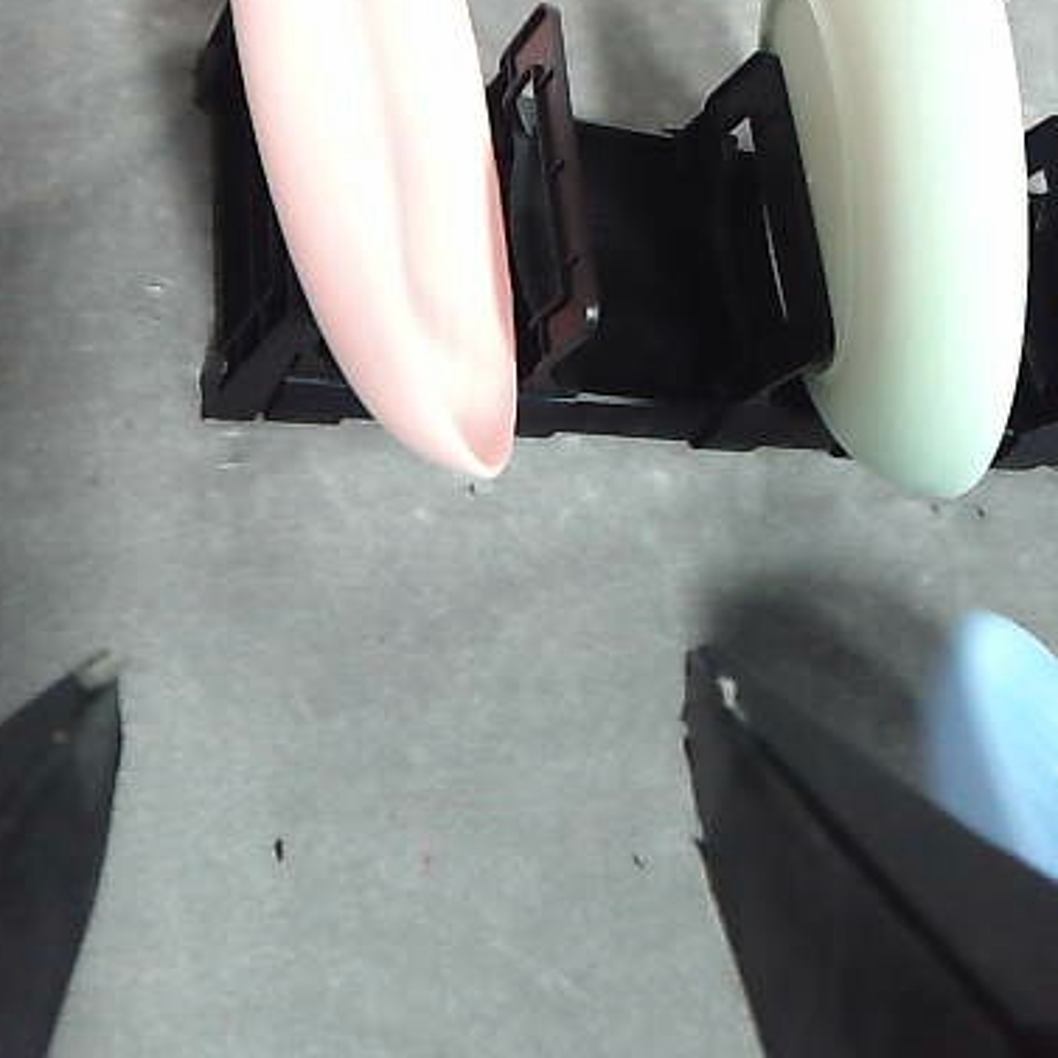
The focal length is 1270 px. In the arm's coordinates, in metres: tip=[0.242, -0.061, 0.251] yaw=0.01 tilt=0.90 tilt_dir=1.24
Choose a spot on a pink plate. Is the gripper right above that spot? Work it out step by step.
Pink plate: pixel (360, 77)
Spot straight below the gripper: (57, 908)
Offset right in the image ≈ 0.016 m
Offset up in the image ≈ 0.134 m
Image right, in the arm's axes = (cos(yaw), sin(yaw)) = (cos(0.01), sin(0.01)) = (1.000, 0.010)
Image up, in the arm's axes = (-sin(yaw), cos(yaw)) = (-0.010, 1.000)
Move = offset right × image right + offset up × image up = 0.016 × (1.000, 0.010) + 0.134 × (-0.010, 1.000) = (0.015, 0.134) m
Goal = tip + move = (0.242, -0.061) + (0.015, 0.134) = (0.257, 0.073) m
Distance to move = √(0.015² + 0.134²) = 0.135 m
Lined up (within 0.02 m)? 0.135 ≥ 0.02, so no
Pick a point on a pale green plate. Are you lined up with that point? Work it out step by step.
Pale green plate: pixel (905, 136)
Spot straight below the gripper: (57, 908)
Offset right in the image ≈ 0.154 m
Offset up in the image ≈ 0.159 m
Image right, in the arm's axes = (cos(yaw), sin(yaw)) = (cos(0.01), sin(0.01)) = (1.000, 0.010)
Image up, in the arm's axes = (-sin(yaw), cos(yaw)) = (-0.010, 1.000)
Move = offset right × image right + offset up × image up = 0.154 × (1.000, 0.010) + 0.159 × (-0.010, 1.000) = (0.152, 0.161) m
Goal = tip + move = (0.242, -0.061) + (0.152, 0.161) = (0.394, 0.100) m
Distance to move = √(0.152² + 0.161²) = 0.221 m
Lined up (within 0.02 m)? 0.221 ≥ 0.02, so no
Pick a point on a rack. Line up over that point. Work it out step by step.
Rack: pixel (669, 301)
Spot straight below the gripper: (57, 908)
Offset right in the image ≈ 0.181 m
Offset up in the image ≈ 0.197 m
Image right, in the arm's axes = (cos(yaw), sin(yaw)) = (cos(0.01), sin(0.01)) = (1.000, 0.010)
Image up, in the arm's axes = (-sin(yaw), cos(yaw)) = (-0.010, 1.000)
Move = offset right × image right + offset up × image up = 0.181 × (1.000, 0.010) + 0.197 × (-0.010, 1.000) = (0.179, 0.199) m
Goal = tip + move = (0.242, -0.061) + (0.179, 0.199) = (0.421, 0.138) m
Distance to move = √(0.179² + 0.199²) = 0.268 m
Lined up before moving (within 0.02 m)? 0.268 ≥ 0.02, so no
